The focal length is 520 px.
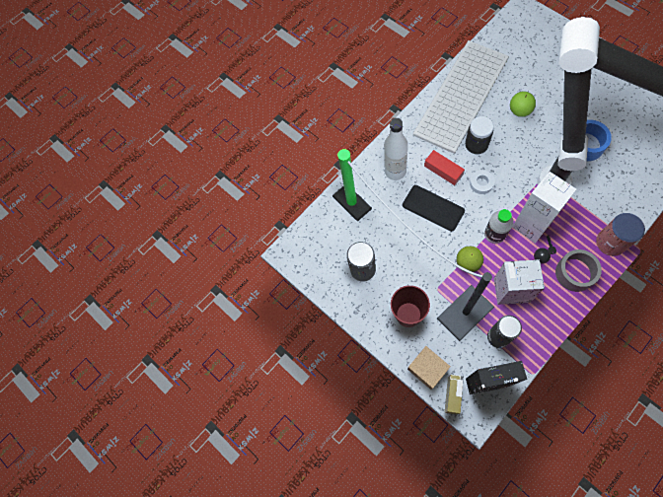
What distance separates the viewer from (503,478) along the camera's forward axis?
72.70 inches

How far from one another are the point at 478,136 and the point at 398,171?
0.739 ft

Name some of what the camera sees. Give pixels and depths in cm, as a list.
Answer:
- phone (433, 208): 135.9 cm
- bottle (396, 151): 127.0 cm
- can (504, 331): 110.9 cm
- box (428, 367): 118.2 cm

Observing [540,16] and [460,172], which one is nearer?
[460,172]

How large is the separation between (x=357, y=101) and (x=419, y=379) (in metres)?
1.604

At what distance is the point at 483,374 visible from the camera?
103.4cm

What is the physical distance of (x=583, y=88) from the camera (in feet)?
3.172

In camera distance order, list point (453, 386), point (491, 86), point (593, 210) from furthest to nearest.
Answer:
1. point (491, 86)
2. point (593, 210)
3. point (453, 386)

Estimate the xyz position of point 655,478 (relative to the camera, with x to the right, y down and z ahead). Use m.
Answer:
(1.151, 0.818, 1.790)

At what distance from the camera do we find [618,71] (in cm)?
92.5

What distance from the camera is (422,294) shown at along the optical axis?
1193mm

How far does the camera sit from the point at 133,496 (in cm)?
197.2

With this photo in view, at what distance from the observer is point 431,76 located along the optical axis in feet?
8.065

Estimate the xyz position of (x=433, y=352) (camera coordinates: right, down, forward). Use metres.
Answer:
(0.238, 0.241, 1.192)

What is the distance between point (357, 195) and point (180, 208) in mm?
1229

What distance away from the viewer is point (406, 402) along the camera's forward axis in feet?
6.471

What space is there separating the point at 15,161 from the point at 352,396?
76.57 inches

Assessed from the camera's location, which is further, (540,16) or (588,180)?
(540,16)
